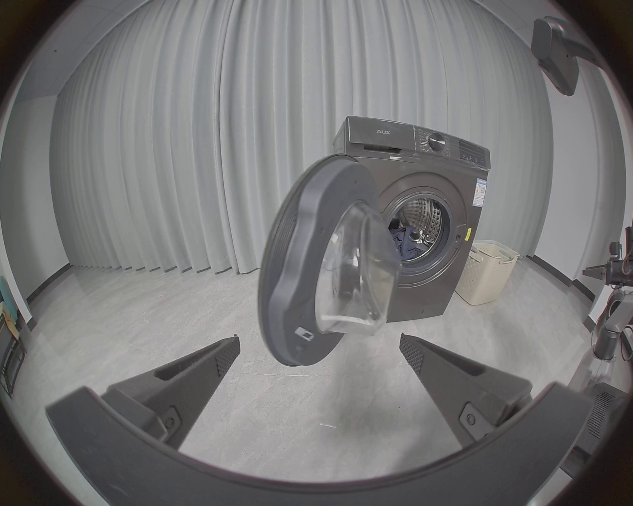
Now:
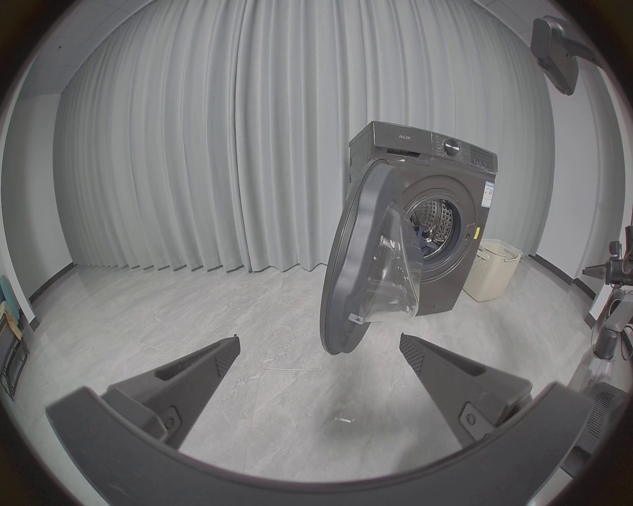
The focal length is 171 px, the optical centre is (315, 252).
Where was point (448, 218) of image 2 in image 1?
[439, 218]
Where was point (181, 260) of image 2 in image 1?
[171, 261]
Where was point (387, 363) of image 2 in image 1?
[369, 371]
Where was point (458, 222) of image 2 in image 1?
[447, 222]
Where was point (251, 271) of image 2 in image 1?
[239, 273]
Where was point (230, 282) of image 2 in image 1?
[218, 284]
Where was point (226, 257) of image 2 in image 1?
[214, 259]
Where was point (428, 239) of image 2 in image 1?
[418, 240]
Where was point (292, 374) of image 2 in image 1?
[270, 379]
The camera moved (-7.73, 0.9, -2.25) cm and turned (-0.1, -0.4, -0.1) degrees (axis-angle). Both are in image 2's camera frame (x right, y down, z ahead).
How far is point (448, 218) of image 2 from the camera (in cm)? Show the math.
In image 1: (439, 218)
Lens distortion: too large to triangulate
Depth by eye ≈ 64.9 cm
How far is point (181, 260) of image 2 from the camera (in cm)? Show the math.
In image 1: (171, 261)
Lens distortion: too large to triangulate
Depth by eye ≈ 122.3 cm
